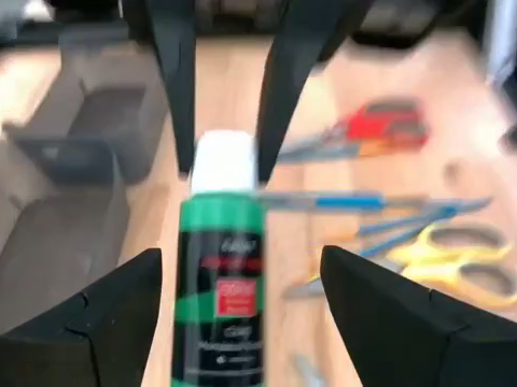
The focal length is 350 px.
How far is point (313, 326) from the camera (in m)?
0.275
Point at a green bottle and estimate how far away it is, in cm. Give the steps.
Position in the image: (220, 280)
Edge pixels: (178, 258), (263, 259)
Apparent span = √((263 − 178)² + (259 − 258)²) = 85 px
True span ≈ 2.9 cm
Distance = focal length × true span ÷ apparent span = 350 × 2.9 ÷ 85 = 11.9 cm
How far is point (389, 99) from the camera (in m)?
0.417
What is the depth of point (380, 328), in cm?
7.5
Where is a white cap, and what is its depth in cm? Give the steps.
Position in the image: (224, 167)
Edge pixels: (194, 161), (255, 161)
Apparent span = 255 − 194 = 61 px
True span ≈ 2.3 cm
Distance = focal length × true span ÷ apparent span = 350 × 2.3 ÷ 61 = 13.2 cm
